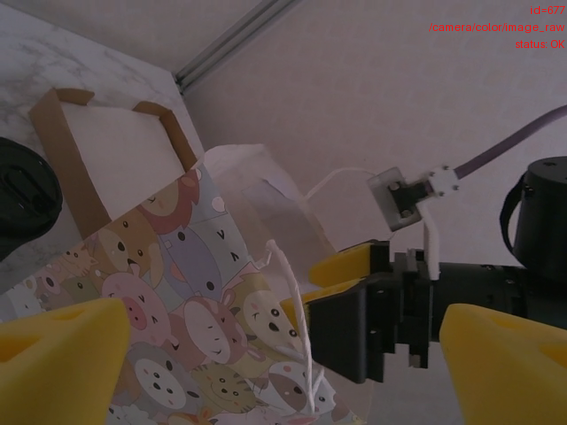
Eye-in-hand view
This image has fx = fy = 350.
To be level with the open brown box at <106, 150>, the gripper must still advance 367 mm.
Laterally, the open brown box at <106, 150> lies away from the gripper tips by 242 mm left.
